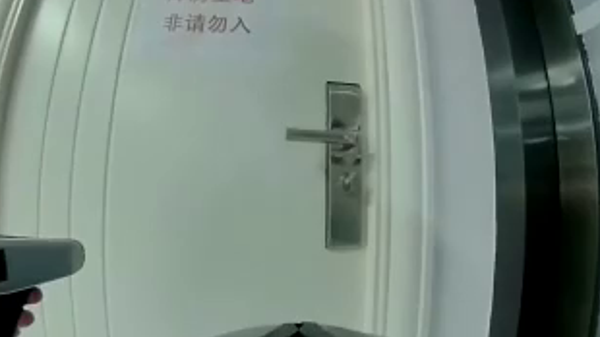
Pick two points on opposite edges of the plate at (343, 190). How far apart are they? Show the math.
Real size ≈ 31.8 cm
Edges: (326, 84), (326, 245)
Apparent size = 245 − 84 = 161 px
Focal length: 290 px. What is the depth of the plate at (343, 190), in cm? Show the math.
Depth = focal length × real size / apparent size = 290 × 31.8 / 161 = 57.3 cm
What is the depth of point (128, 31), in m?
0.524
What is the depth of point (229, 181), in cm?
53.6
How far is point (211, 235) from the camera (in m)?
0.523
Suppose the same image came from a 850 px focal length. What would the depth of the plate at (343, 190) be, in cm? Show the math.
Depth = focal length × real size / apparent size = 850 × 31.8 / 161 = 167.9 cm
